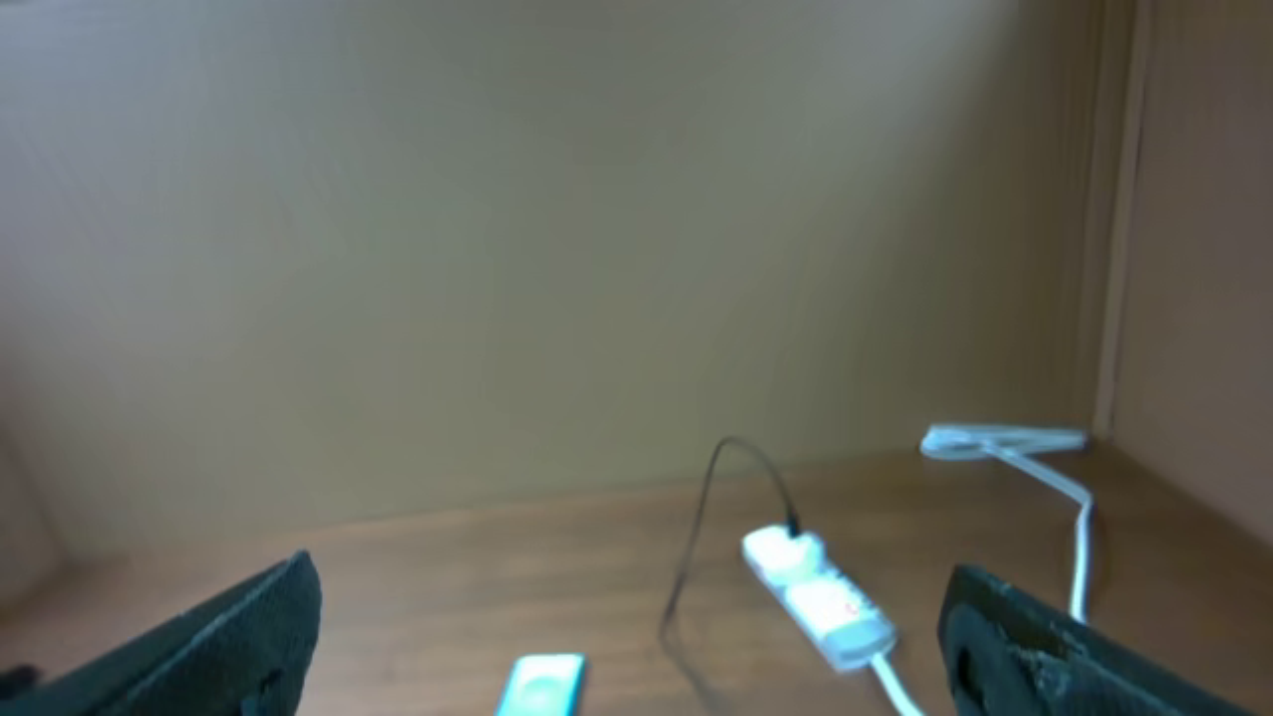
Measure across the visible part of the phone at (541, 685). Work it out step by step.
Real size ~ 7.4 cm
Edges: (508, 685), (581, 685)
Size in the image = 581 - 508 = 73 px
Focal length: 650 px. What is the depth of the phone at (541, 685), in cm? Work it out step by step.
Distance from the camera = focal length * real size / size in the image = 650 * 7.4 / 73 = 65.9 cm
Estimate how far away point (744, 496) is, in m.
0.898
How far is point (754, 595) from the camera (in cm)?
70.5
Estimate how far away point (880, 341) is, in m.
0.899
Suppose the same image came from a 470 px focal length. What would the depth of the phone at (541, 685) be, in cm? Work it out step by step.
Distance from the camera = focal length * real size / size in the image = 470 * 7.4 / 73 = 47.6 cm
